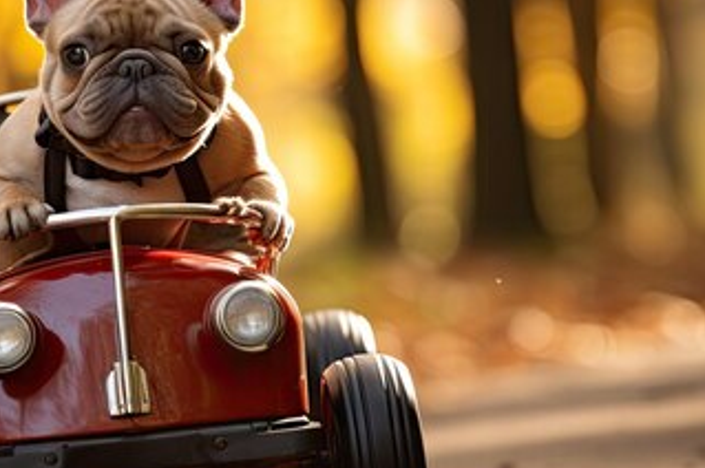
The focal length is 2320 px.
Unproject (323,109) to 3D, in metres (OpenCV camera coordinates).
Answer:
(-0.59, -2.55, 47.29)

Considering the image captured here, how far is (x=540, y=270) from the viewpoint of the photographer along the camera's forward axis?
77.7 feet

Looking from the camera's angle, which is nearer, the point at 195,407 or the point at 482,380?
the point at 195,407

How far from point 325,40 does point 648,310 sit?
45.3 feet

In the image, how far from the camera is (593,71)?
101ft

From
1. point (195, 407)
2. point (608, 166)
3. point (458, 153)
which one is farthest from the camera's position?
point (458, 153)

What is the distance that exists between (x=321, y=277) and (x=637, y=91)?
68.2ft

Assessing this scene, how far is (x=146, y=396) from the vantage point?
6.82m

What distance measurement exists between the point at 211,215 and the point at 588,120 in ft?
79.7

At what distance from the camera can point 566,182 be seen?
31920 mm

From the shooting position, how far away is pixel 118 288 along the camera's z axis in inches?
270

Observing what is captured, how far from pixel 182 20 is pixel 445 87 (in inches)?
1315

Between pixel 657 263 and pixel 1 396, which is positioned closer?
pixel 1 396

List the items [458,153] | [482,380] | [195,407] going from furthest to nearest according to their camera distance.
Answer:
[458,153], [482,380], [195,407]

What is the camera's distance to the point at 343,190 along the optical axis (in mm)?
49391

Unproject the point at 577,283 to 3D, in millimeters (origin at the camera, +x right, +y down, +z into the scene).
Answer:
(2253, 498, 23311)

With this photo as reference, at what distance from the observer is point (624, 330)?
20.9 metres

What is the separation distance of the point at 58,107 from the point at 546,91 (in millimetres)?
30952

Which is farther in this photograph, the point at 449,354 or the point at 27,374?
the point at 449,354

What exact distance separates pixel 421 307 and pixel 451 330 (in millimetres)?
464

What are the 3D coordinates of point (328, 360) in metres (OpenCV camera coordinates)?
(-0.08, 0.44, 8.02)

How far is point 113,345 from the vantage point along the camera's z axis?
22.6ft

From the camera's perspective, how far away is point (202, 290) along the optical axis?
699 cm
